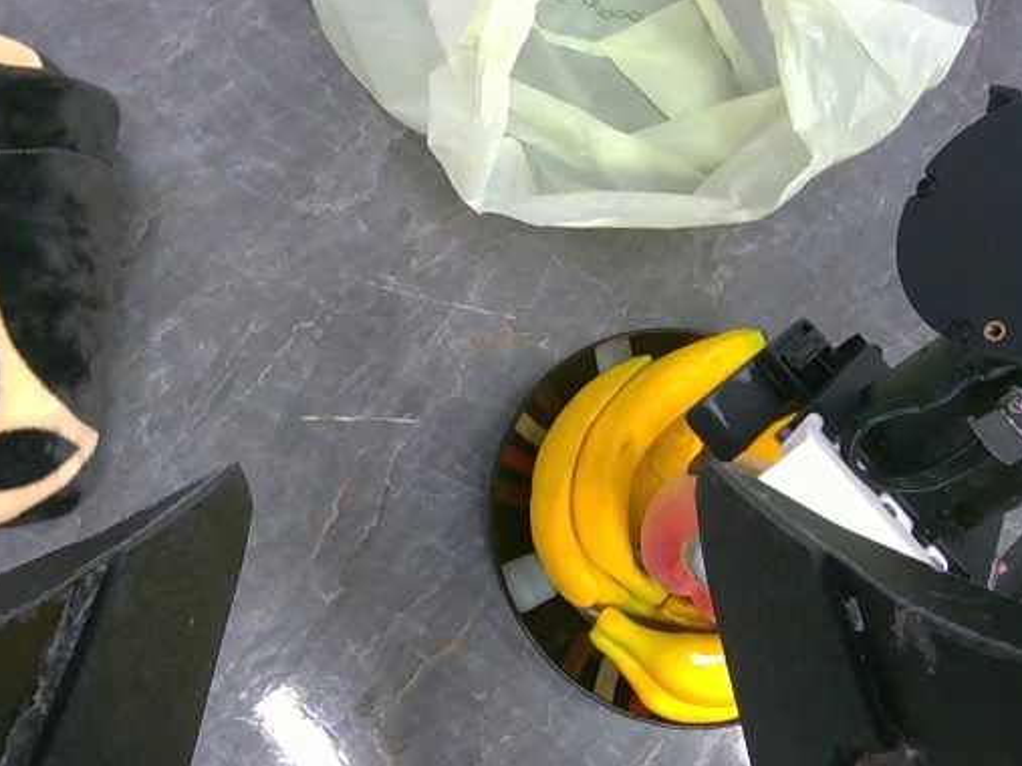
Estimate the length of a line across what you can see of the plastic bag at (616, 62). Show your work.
Actual size ≈ 34.1 cm
Edges: (345, 62), (950, 62)
Size in the image = 950 - 345 = 605 px
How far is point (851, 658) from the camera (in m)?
0.088
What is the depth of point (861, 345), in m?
0.298
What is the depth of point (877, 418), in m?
0.244
